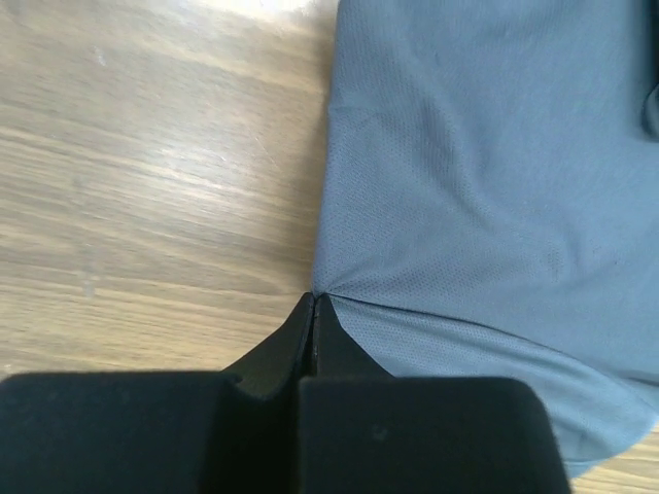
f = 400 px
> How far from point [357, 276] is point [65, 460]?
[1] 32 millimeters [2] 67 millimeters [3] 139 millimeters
3
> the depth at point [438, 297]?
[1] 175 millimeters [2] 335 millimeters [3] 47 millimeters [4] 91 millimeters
1
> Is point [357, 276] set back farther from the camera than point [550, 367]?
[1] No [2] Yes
1
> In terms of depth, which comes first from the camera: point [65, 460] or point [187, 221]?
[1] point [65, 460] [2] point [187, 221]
1
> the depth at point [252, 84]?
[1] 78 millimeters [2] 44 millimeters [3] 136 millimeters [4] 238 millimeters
3
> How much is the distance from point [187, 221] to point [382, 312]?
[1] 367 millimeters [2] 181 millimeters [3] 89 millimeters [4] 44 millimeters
3
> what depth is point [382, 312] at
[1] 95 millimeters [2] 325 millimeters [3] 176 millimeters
3
